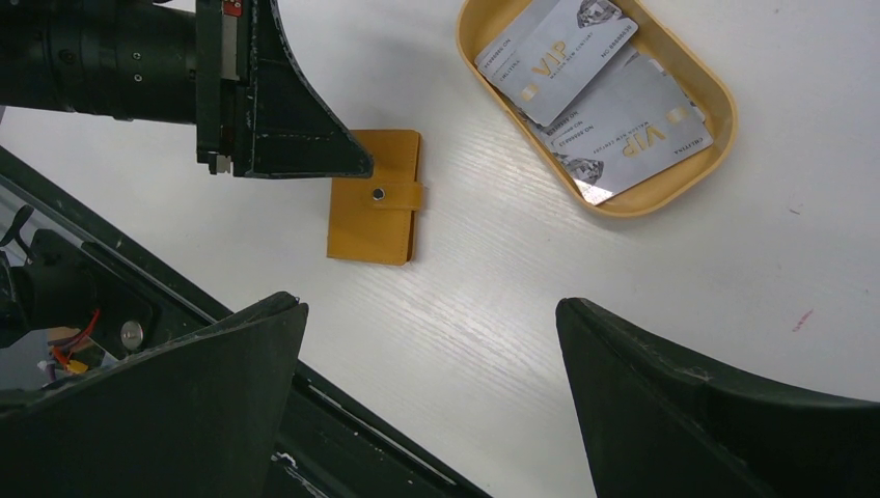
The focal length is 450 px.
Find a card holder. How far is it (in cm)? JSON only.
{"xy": [374, 202], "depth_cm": 34.2}
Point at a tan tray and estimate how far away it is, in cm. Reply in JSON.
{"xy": [694, 82], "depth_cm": 27.3}
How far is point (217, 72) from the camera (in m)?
0.208
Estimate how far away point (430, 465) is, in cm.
34.4
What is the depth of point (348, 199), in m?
0.354
